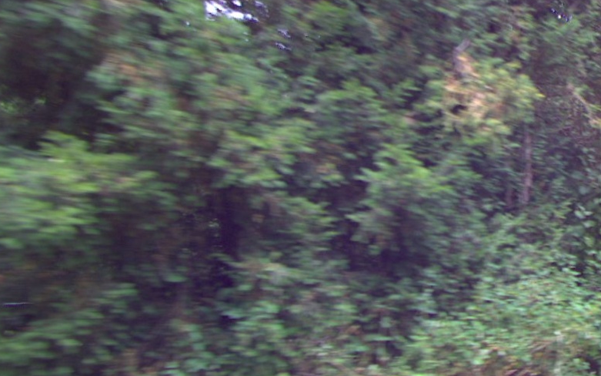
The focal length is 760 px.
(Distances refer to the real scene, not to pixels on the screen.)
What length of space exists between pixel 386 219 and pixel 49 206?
60.8 inches

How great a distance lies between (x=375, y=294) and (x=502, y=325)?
73 centimetres

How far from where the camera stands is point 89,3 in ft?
12.0

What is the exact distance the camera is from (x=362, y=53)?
4422mm

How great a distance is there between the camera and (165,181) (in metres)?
3.82

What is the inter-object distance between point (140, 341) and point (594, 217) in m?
3.30

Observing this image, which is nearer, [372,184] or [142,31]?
[372,184]

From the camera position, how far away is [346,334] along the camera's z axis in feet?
14.5

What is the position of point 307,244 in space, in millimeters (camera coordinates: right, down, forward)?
(50, 314, 4465)

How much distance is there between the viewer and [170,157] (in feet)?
11.8

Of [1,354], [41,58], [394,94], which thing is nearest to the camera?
[1,354]

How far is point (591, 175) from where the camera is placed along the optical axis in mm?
5431

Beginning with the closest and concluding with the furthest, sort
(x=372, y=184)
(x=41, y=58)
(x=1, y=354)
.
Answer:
(x=1, y=354)
(x=372, y=184)
(x=41, y=58)

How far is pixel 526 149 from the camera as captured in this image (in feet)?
16.8

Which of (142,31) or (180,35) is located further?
(142,31)

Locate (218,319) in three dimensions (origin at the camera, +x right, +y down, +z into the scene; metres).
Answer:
(-0.41, 0.66, 4.08)

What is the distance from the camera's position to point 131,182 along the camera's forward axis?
11.4ft

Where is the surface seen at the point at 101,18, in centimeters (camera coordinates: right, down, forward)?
(-85, -71, 366)

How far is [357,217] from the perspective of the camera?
3.97 meters

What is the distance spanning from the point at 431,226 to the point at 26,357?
210 centimetres

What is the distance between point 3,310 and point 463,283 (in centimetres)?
245

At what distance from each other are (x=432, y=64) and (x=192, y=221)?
1.69 meters

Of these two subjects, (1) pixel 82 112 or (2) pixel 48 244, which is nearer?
(2) pixel 48 244
